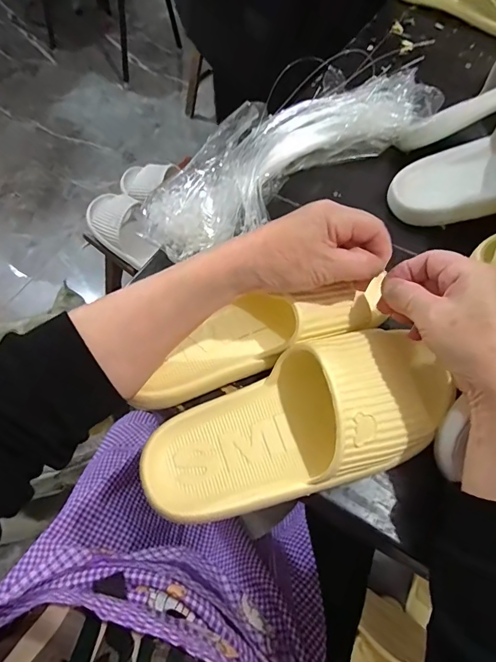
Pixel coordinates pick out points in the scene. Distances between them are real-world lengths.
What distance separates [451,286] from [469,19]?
2.251 feet

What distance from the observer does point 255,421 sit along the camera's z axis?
13.08 inches

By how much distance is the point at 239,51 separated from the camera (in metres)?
0.752

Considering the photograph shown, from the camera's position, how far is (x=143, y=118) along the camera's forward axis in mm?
1972

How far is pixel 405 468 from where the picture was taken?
344 mm

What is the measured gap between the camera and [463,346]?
0.257 metres

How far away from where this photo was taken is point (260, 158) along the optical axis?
1.528 ft

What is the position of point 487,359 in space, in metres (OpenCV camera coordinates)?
(0.142, 0.017, 0.248)

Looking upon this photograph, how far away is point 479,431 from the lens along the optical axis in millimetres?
263

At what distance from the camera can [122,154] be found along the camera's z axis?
6.485 ft

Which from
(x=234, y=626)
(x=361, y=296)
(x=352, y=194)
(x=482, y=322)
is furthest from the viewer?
(x=352, y=194)

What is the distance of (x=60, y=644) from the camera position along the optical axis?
0.220m

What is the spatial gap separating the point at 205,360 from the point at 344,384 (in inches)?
4.79

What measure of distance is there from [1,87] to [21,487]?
266.2 cm

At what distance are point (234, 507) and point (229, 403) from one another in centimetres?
7.7

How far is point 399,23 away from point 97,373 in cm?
75.4

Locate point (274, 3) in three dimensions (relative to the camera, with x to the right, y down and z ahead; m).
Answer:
(0.044, -0.544, 0.693)

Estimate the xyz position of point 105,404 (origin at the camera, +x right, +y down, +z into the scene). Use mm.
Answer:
(-101, 52, 296)

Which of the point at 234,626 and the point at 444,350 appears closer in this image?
the point at 444,350

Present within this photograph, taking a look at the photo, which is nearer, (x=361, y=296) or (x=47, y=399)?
(x=47, y=399)

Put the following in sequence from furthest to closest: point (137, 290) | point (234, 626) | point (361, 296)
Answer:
point (234, 626)
point (361, 296)
point (137, 290)

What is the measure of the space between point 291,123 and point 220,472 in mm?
392

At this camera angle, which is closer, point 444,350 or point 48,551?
point 444,350
